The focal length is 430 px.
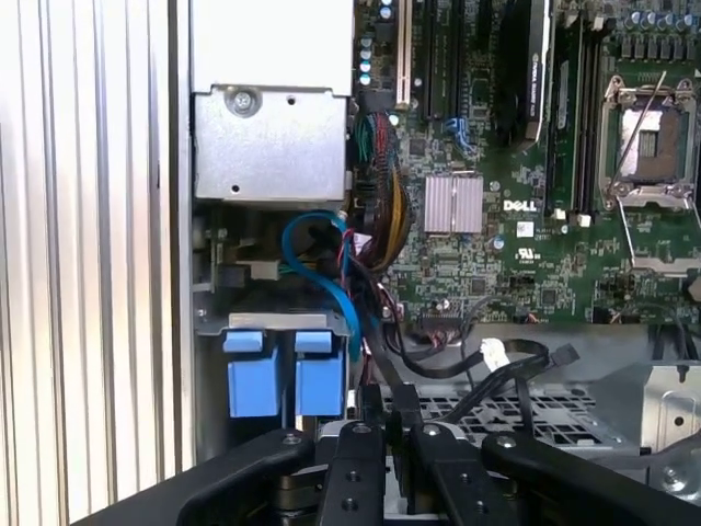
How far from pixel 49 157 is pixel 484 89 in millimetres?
335

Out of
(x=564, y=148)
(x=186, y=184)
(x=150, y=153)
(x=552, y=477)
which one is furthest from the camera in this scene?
(x=150, y=153)

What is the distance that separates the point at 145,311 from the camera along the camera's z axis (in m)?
0.345

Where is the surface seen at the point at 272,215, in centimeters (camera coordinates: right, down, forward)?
(-4.9, -3.3, 27.0)

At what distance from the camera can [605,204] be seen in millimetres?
334

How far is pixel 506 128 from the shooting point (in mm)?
285

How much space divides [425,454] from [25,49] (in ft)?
1.308

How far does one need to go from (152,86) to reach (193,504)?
0.332 m

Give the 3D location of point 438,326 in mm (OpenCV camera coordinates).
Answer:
(67, 44, 332)

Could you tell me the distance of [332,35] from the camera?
0.578ft

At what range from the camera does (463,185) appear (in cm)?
31.9

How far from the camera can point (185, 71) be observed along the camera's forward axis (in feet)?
0.563

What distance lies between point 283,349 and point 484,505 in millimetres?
141

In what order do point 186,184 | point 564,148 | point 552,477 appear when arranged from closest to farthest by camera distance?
1. point 552,477
2. point 186,184
3. point 564,148

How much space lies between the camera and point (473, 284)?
33.5 centimetres

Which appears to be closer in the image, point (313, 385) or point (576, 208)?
point (313, 385)

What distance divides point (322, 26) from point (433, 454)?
0.163 m

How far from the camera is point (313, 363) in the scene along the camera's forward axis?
0.197 meters

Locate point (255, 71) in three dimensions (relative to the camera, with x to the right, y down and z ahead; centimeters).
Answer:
(-3.9, -8.0, 17.5)

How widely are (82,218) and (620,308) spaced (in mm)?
430

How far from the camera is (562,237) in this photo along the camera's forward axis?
13.21 inches

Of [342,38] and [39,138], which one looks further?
[39,138]

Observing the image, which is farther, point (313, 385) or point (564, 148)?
point (564, 148)
